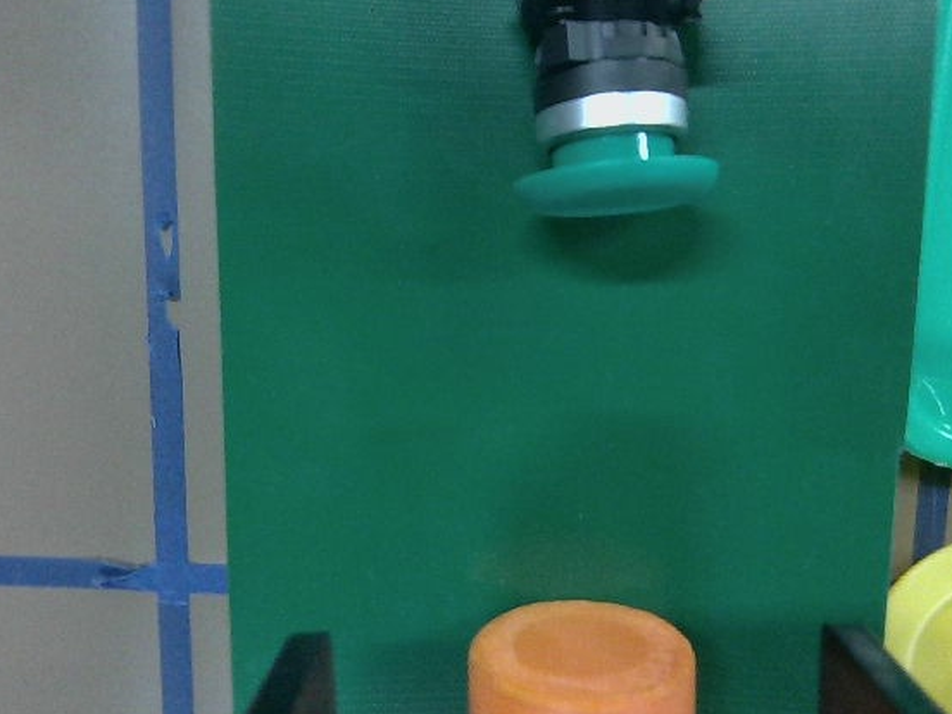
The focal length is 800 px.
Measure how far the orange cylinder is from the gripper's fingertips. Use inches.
0.7 inches
